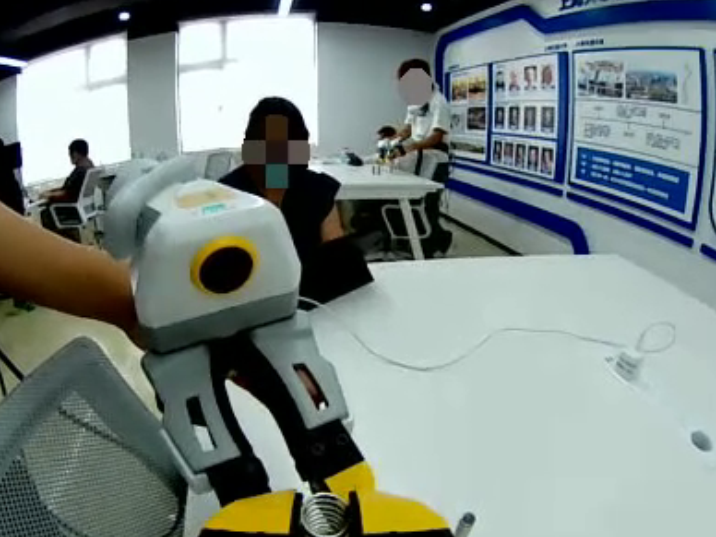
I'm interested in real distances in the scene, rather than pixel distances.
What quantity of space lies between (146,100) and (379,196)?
344.8 cm

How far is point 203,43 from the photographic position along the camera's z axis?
3806 mm

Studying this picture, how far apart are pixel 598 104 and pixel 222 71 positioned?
388.3 cm

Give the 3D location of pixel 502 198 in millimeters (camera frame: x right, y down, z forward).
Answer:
(1420, -707, 3603)

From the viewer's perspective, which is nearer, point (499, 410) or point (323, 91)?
point (499, 410)

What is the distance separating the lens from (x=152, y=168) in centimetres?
15.2

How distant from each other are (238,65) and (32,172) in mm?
2993

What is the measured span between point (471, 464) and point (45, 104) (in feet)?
18.27

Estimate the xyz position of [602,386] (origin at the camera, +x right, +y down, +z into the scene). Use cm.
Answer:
(34.6, 15.3, 44.8)

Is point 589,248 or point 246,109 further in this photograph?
point 246,109

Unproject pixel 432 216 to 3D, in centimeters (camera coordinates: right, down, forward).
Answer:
(53.4, -37.3, 273.8)

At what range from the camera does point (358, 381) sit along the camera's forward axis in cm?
47.1

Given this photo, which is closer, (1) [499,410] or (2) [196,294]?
(2) [196,294]

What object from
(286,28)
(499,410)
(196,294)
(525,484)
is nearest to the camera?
(196,294)

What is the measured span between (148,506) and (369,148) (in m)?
4.75

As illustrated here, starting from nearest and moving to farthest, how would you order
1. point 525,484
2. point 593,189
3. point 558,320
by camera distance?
1. point 525,484
2. point 558,320
3. point 593,189

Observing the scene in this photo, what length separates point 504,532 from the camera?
257 millimetres

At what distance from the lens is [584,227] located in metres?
2.57

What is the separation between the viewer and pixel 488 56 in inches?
132.95

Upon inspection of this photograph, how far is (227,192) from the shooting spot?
6.13 inches

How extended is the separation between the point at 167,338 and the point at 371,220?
8.155 feet

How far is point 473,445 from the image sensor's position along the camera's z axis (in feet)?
1.19

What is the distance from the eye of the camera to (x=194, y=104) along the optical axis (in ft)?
13.23
